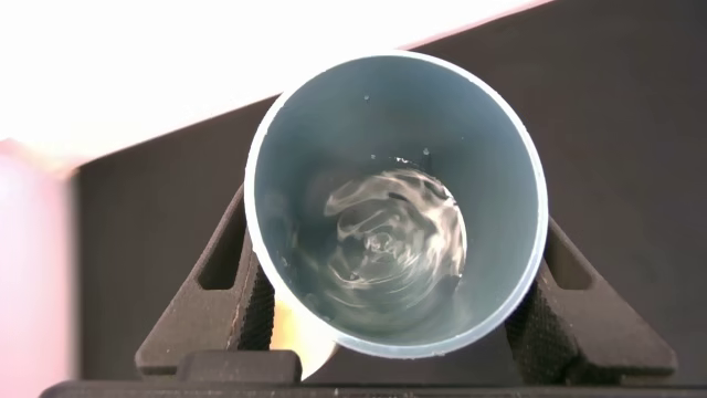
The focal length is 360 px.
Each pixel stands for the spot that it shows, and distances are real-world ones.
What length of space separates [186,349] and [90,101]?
441mm

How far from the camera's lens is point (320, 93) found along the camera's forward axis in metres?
0.096

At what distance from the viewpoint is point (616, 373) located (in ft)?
0.215

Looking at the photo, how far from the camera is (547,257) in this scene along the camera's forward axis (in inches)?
3.72

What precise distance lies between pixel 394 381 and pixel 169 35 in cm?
40.3

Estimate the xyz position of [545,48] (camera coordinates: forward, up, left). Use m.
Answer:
(0.424, 0.179, -0.238)

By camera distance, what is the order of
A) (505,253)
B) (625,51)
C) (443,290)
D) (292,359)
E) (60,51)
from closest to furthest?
(292,359)
(505,253)
(443,290)
(60,51)
(625,51)

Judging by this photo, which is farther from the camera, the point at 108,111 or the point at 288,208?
the point at 108,111

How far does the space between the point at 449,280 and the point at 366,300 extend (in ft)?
0.096

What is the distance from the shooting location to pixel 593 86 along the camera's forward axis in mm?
398

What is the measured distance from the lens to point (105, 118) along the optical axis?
42.5 cm

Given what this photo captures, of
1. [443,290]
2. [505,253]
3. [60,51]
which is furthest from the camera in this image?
[60,51]

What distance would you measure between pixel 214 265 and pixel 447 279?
7.1 centimetres

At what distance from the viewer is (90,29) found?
334mm

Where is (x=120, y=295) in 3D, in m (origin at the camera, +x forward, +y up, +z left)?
(0.400, -0.111, 0.255)

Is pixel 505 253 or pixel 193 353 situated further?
pixel 505 253

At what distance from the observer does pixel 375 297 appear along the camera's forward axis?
124mm

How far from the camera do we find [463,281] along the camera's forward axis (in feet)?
0.354

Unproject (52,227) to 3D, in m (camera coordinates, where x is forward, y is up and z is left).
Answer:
(0.410, -0.034, 0.342)

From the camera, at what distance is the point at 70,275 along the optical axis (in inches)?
16.03

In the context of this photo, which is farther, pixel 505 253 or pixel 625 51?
pixel 625 51

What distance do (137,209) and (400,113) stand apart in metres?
0.430

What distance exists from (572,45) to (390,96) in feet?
1.424
